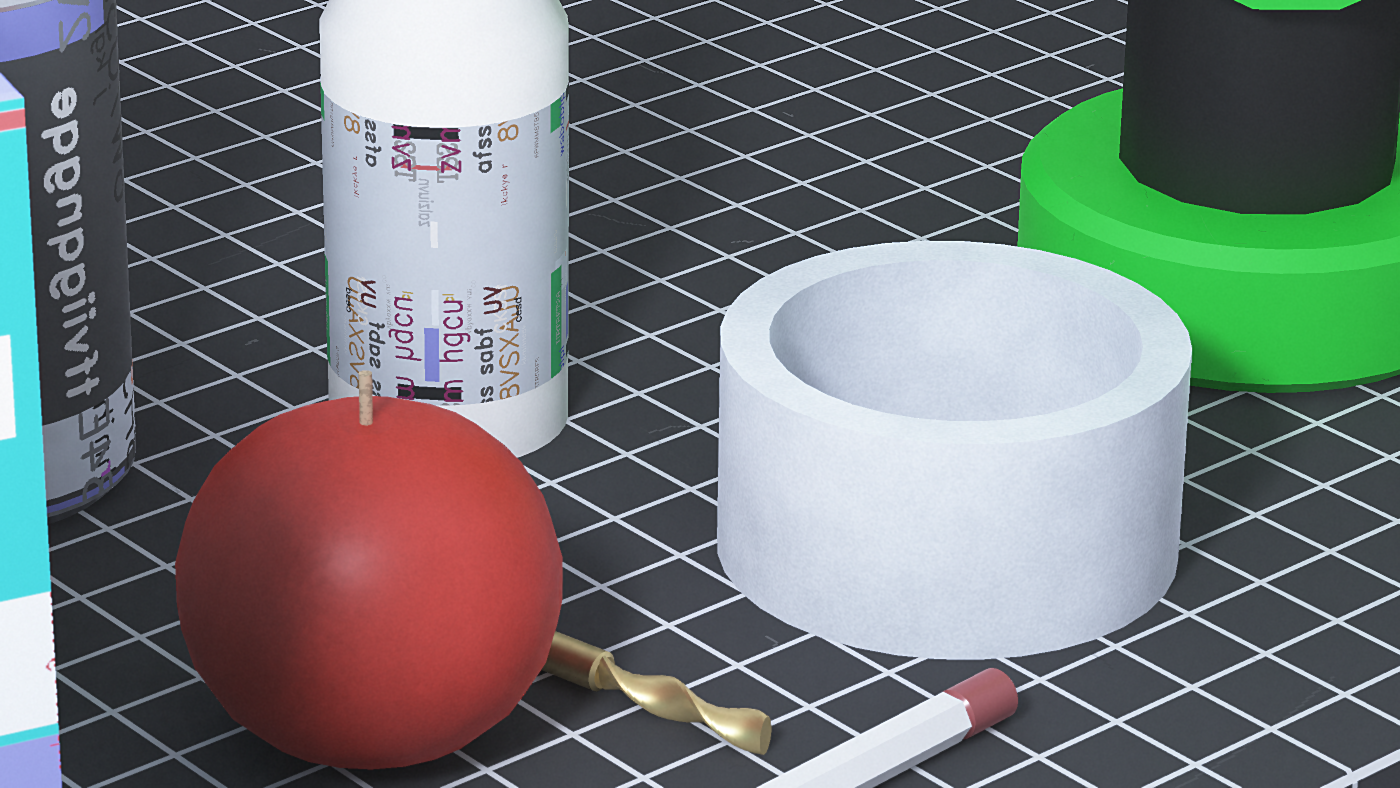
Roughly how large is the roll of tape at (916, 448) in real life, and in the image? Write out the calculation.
Physical size ≈ 9.4 cm
Opposite edges: (719, 444), (1184, 455)
Size in the image = √((1184 − 719)² + (455 − 444)²) = 465 px
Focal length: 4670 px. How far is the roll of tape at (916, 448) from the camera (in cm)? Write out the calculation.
Distance = focal length × physical size / size in the image = 4670 × 9.4 / 465 = 94.4 cm
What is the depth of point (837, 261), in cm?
98.2
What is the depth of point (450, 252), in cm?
97.7
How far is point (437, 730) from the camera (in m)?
0.863
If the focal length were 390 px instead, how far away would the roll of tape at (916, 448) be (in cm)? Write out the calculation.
Distance = focal length × physical size / size in the image = 390 × 9.4 / 465 = 7.9 cm
